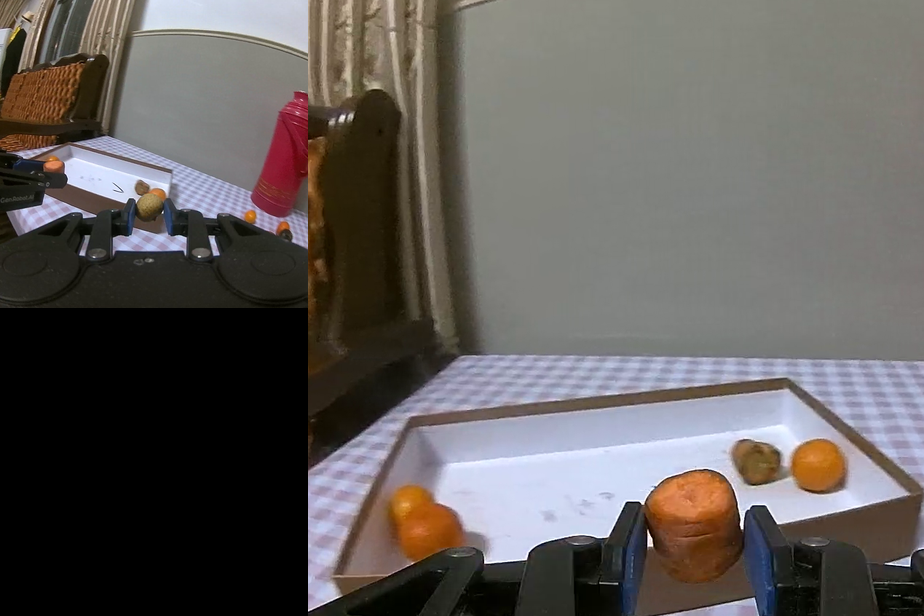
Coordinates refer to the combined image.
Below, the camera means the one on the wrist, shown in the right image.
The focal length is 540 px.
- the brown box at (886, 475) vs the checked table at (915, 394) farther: The checked table
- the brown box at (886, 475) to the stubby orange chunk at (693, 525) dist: 223 millimetres
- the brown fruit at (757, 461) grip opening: 36 millimetres
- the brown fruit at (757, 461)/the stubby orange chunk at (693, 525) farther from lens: The brown fruit
